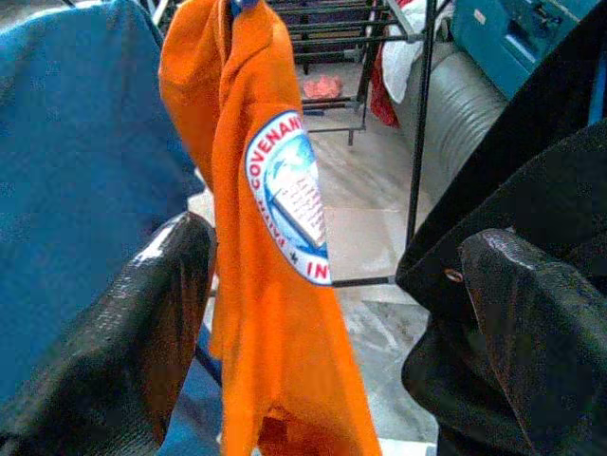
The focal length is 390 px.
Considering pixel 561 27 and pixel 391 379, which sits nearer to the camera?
pixel 561 27

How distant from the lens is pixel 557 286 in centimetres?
6.8

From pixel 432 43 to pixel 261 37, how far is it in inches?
27.53

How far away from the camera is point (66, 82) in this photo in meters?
0.272

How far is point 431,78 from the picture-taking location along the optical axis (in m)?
0.845

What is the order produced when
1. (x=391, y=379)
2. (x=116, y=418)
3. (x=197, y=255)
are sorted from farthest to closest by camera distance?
(x=391, y=379) > (x=197, y=255) > (x=116, y=418)

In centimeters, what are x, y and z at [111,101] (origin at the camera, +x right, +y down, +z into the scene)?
(-15.3, -9.7, 30.9)

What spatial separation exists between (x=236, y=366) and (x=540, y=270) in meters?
0.255

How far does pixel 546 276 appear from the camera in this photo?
0.232 feet

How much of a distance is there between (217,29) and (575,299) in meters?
0.180

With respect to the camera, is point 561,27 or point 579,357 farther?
point 561,27

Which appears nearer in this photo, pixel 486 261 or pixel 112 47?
pixel 486 261

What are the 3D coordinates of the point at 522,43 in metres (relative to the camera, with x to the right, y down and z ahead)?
(0.360, -0.293, 0.630)

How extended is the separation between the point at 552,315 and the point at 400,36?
30.45 inches

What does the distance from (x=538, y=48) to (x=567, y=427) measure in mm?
685

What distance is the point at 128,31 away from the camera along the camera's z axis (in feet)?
1.034

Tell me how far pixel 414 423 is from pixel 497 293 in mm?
802

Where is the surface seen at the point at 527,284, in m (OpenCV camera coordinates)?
(0.042, 0.012, 0.072)

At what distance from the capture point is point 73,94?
0.909ft

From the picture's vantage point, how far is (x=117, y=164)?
12.70 inches

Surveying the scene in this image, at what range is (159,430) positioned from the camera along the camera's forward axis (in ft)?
0.224

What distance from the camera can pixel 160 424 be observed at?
0.069 m

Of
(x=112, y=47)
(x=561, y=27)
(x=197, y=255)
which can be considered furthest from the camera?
(x=561, y=27)
